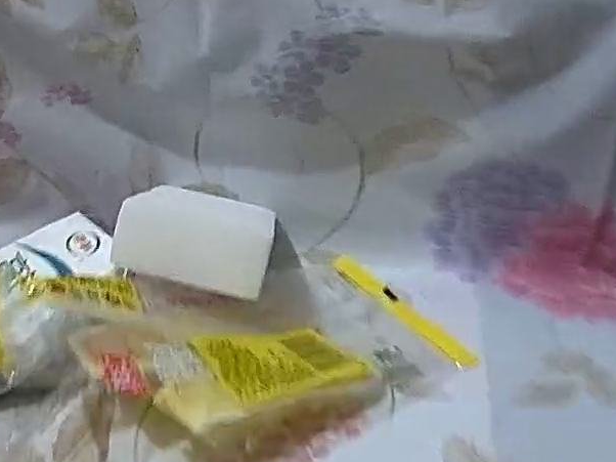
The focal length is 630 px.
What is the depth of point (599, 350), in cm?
27.7
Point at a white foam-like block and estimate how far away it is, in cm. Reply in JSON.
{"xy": [203, 241], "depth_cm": 26.9}
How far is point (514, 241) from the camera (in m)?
0.341
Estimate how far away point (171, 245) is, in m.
0.266
